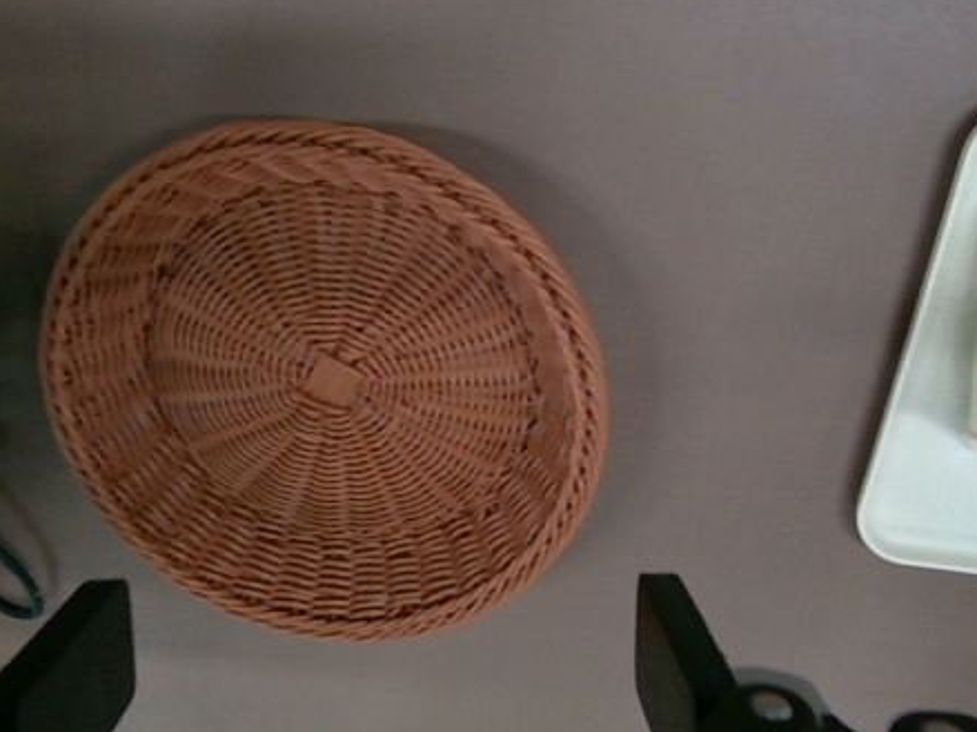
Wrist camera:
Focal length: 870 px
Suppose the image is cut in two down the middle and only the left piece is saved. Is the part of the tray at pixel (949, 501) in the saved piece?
no
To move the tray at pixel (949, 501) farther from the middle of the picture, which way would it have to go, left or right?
right
